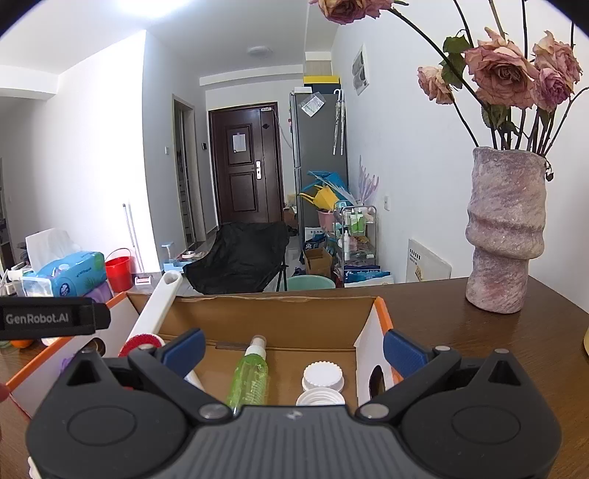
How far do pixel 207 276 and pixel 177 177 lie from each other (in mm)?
2213

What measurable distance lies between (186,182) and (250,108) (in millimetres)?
1677

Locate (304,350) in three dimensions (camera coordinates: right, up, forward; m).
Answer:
(0.009, -0.097, 0.304)

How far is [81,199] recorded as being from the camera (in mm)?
2187

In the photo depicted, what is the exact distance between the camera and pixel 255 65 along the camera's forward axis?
3354 millimetres

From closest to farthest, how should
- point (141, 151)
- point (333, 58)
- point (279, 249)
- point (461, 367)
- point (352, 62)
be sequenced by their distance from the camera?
1. point (461, 367)
2. point (279, 249)
3. point (352, 62)
4. point (141, 151)
5. point (333, 58)

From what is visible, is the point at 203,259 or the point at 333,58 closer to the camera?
the point at 203,259

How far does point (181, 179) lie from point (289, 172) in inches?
70.91

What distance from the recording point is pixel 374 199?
74.04 inches

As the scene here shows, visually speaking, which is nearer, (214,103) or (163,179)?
(163,179)

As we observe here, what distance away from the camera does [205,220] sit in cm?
391.5

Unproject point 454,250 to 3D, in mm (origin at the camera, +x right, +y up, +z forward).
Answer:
(595, 57, 904)

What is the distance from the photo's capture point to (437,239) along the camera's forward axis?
3.388 feet

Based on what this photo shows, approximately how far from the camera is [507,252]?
28.8cm

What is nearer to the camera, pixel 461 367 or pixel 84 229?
pixel 461 367

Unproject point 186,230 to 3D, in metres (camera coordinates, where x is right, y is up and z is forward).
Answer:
(-1.456, 0.476, 3.439)

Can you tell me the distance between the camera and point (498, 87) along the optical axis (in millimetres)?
150

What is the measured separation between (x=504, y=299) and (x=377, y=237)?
161.4 centimetres

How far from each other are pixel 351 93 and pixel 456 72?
2.35m

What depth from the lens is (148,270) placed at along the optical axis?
8.278 feet

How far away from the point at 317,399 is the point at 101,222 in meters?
2.97

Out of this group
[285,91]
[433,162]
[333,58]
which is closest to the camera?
[433,162]

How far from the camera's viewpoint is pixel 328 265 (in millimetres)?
2124
